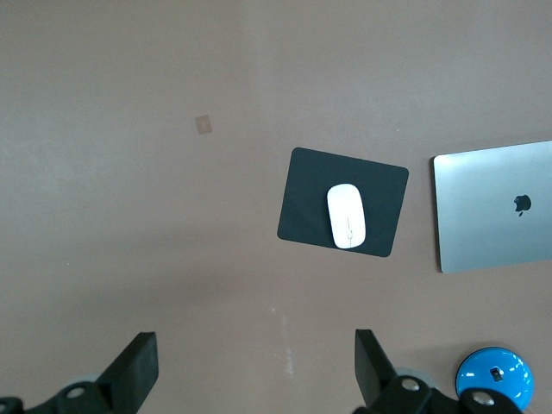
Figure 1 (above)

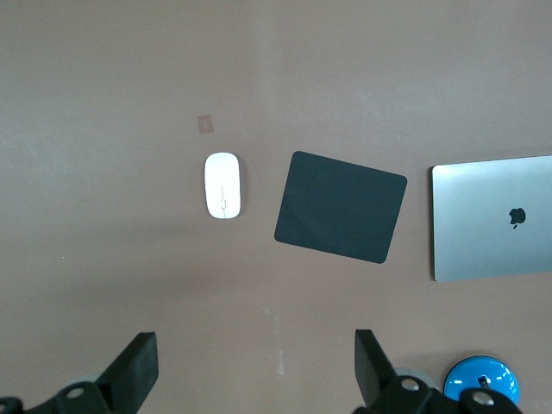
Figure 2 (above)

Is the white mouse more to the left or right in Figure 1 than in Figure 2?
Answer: right
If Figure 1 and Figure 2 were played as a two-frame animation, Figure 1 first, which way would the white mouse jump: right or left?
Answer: left
